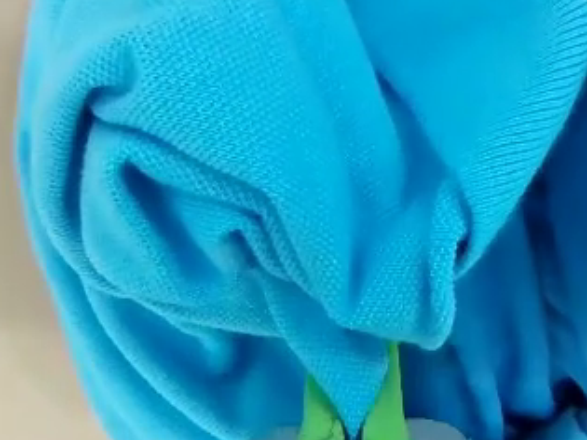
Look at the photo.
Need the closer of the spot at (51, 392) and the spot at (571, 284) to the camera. The spot at (571, 284)
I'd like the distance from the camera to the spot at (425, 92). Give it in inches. Roughly 4.7 inches
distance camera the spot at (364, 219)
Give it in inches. Roughly 4.3 inches
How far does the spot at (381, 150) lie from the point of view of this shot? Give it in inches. Roughly 4.4 inches
